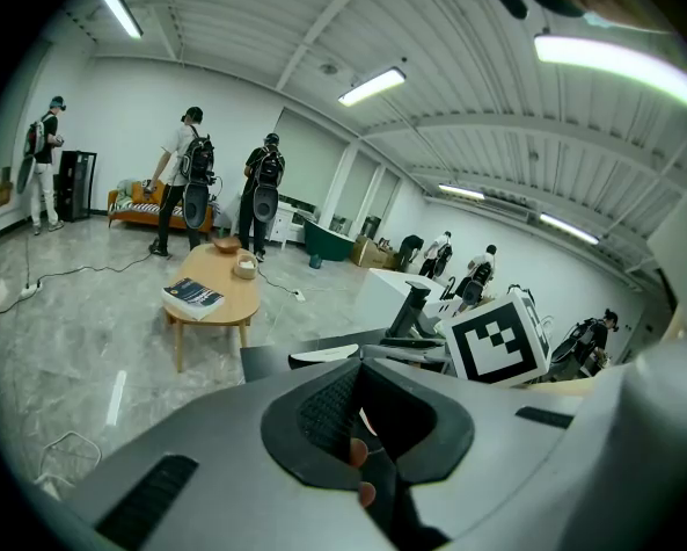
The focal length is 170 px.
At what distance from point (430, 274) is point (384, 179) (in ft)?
8.883

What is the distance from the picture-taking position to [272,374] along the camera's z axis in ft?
0.856

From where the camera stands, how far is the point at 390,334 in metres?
0.473

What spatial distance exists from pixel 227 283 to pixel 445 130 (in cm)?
333.0

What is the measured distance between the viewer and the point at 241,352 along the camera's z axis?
279 mm

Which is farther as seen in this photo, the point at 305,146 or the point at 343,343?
the point at 305,146

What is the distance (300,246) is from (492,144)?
388.8 cm

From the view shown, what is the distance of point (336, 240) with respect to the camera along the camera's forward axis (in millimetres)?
3340

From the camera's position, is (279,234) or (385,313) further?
(279,234)

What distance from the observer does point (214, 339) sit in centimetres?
102.0

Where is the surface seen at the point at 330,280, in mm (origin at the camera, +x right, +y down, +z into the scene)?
(-193, 70, 2632)

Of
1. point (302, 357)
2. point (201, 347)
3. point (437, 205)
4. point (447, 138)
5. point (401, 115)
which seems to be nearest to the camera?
point (302, 357)

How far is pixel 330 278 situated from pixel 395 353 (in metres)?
2.490

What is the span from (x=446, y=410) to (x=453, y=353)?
0.273 feet

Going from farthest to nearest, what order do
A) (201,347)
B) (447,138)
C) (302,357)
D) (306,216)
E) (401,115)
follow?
(306,216) > (447,138) > (401,115) > (201,347) > (302,357)

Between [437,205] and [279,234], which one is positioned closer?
[279,234]

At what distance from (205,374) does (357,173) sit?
4333mm

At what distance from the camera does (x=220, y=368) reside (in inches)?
34.00

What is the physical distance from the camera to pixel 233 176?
8.384ft

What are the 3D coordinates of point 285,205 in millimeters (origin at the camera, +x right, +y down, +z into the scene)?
(-1022, -1211, 2886)

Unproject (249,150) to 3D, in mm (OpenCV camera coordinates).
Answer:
(-1655, -2149, 2474)

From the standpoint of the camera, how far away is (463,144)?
204.4 cm

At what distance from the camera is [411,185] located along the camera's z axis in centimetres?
437.8
